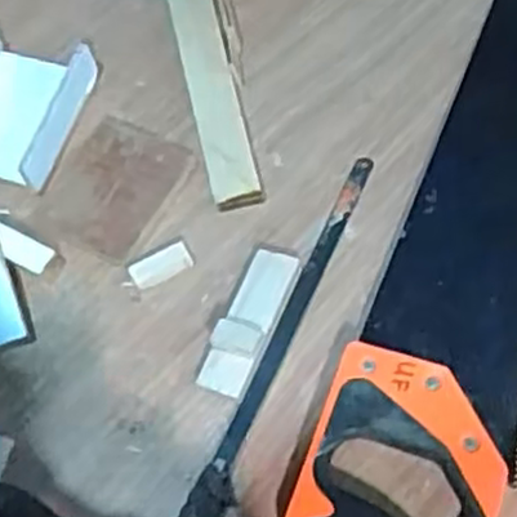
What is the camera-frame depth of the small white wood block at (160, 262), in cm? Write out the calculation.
Edge pixels: (130, 281), (190, 251)
True span parallel to the image plane ≈ 4.2 cm
Apparent span = √((190 - 130)² + (281 - 251)²) = 67 px
Focal length ≈ 910 px
Distance = focal length × true span / apparent span = 910 × 4.2 / 67 = 57.0 cm
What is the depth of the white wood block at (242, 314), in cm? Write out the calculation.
Edge pixels: (280, 250), (212, 392)
True span parallel to the image plane ≈ 9.5 cm
Apparent span = √((280 - 212)² + (392 - 250)²) = 157 px
Distance = focal length × true span / apparent span = 910 × 9.5 / 157 = 55.1 cm
